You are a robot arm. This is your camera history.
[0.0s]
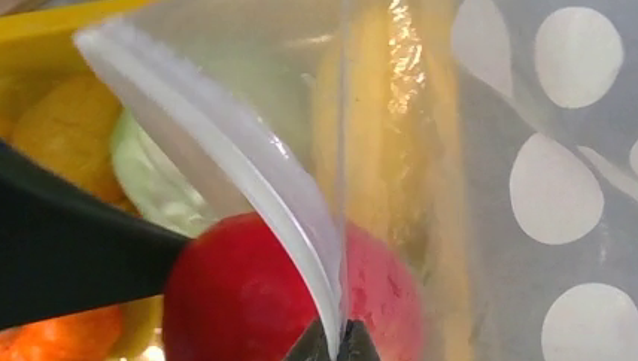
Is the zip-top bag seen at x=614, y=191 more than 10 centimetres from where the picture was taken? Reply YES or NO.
YES
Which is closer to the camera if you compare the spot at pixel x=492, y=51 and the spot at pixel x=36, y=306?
The spot at pixel x=36, y=306
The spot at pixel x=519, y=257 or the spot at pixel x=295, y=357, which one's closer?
The spot at pixel x=295, y=357
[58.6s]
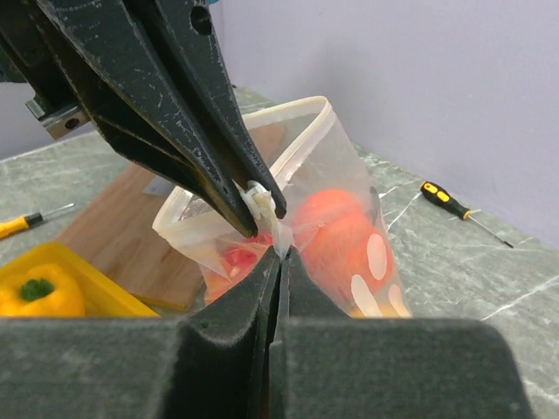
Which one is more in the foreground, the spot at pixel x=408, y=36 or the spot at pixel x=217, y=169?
The spot at pixel x=217, y=169
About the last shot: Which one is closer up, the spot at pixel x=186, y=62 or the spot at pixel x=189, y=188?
The spot at pixel x=186, y=62
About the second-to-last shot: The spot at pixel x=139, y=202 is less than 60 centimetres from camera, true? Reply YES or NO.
YES
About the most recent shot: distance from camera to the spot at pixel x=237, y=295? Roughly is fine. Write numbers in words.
Ten centimetres
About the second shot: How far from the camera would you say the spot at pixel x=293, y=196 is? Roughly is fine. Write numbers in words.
Nineteen centimetres
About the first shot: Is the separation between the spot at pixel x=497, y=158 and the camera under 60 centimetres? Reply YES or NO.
YES
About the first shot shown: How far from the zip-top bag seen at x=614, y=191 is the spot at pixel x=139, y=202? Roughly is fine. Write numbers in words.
Twenty centimetres
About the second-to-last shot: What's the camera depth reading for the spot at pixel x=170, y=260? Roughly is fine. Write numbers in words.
Twenty centimetres
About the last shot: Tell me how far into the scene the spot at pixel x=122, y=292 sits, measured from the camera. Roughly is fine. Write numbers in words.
Thirty-nine centimetres
